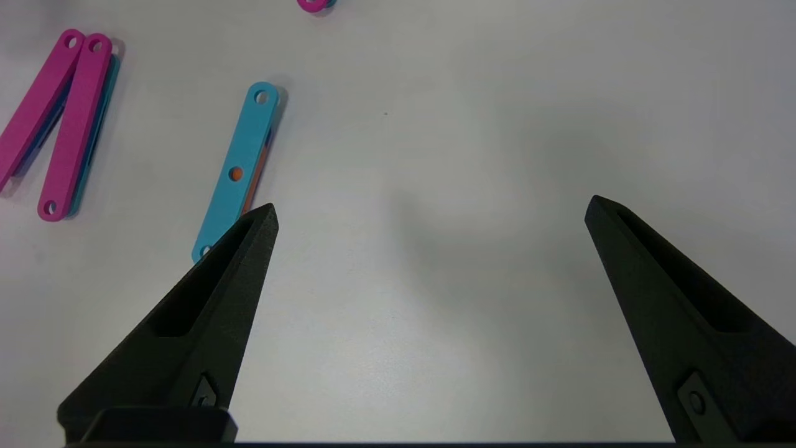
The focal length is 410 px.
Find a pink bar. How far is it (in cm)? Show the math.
Location: (95, 55)
Opposite edges: (50, 221), (100, 34)
Span in the image = sqrt((100 - 50)^2 + (221 - 34)^2) = 194 px
Actual span ≈ 12.8 cm
Distance from the camera = focal length * actual span / span in the image = 410 * 12.8 / 194 = 27.1 cm
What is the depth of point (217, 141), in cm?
26.1
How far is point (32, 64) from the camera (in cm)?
28.8
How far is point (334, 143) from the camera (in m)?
0.25
